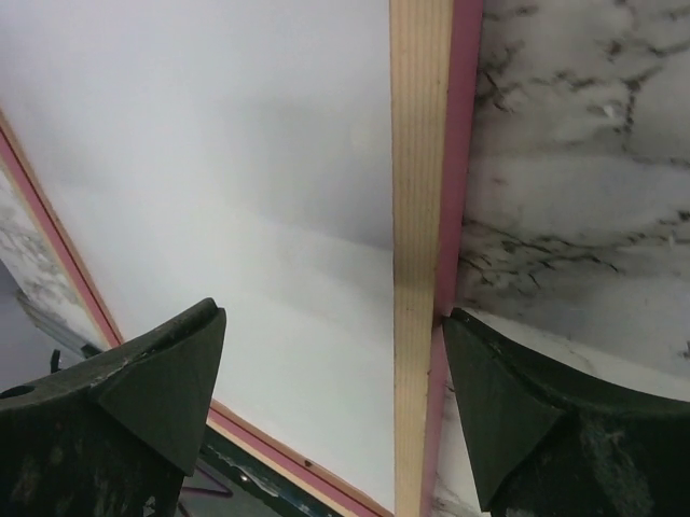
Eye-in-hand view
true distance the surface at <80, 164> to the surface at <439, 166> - 26 centimeters
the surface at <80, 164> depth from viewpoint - 27 centimeters
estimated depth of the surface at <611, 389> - 8 centimeters
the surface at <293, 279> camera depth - 21 centimeters
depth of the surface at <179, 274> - 28 centimeters
